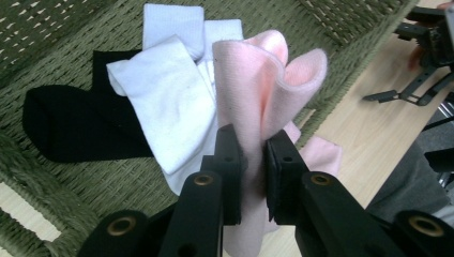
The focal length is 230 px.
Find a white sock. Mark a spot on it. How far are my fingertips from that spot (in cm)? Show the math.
Where the fingertips would meet: at (246, 144), depth ≈ 11.4 cm
White sock: at (169, 19), depth ≈ 27.2 cm
Forward = object depth - fingertip depth = 27.2 - 11.4 = 15.8 cm
Right of the fingertips ≈ -7.7 cm
Down from the fingertips ≈ -13.5 cm
Straight-line distance = √(forward² + right² + down²) = √(15.8² + (-7.7)² + (-13.5)²) = 22.2 cm
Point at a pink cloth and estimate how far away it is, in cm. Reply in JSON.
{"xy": [246, 71], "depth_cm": 7.9}
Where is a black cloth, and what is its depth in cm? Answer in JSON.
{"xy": [80, 124], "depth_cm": 23.8}
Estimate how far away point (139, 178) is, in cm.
25.9
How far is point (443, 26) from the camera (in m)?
0.28
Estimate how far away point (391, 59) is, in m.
0.36
